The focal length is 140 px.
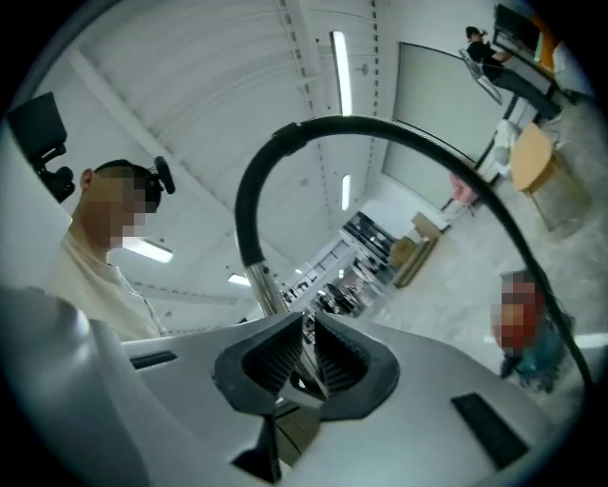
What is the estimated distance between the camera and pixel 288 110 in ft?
4.800

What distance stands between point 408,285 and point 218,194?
4.343 metres

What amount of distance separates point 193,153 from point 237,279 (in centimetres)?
220.8

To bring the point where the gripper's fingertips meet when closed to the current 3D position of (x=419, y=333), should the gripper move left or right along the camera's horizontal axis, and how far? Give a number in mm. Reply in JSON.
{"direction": "right", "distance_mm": 1439}

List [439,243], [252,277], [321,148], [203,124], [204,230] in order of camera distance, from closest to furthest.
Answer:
[252,277] → [203,124] → [204,230] → [321,148] → [439,243]

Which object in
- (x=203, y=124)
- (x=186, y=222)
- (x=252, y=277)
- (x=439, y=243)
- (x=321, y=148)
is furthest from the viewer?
(x=439, y=243)

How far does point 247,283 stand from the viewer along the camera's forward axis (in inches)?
117.43

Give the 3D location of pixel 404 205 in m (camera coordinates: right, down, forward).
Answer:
(3.172, -1.211, 4.021)

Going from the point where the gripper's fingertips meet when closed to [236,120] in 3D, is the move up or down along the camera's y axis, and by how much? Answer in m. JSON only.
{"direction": "up", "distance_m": 1.395}

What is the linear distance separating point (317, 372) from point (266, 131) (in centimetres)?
214.1

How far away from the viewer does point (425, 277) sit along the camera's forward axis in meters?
2.537

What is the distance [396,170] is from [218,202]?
4.443 metres

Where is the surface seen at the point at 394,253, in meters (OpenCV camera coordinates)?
(3.181, 0.353, 4.650)

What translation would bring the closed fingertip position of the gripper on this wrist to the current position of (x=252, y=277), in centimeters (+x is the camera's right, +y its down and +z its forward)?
(-6.1, -1.0, 6.7)

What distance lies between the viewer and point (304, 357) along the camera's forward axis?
0.564 feet

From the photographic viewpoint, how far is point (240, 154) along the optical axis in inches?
59.22

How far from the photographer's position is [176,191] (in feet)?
4.040

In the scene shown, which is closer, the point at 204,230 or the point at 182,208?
the point at 182,208

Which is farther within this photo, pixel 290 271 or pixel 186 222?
pixel 290 271

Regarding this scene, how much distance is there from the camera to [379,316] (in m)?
3.133

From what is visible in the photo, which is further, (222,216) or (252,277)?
(222,216)

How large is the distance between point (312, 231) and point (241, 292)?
2.591m

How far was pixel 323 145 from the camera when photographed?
211.2cm

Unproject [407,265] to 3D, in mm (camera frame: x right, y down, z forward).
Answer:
(3049, 669, 3775)

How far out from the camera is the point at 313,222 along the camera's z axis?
3.786m

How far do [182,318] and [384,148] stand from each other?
21.471 ft

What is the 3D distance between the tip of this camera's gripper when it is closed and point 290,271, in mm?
4736
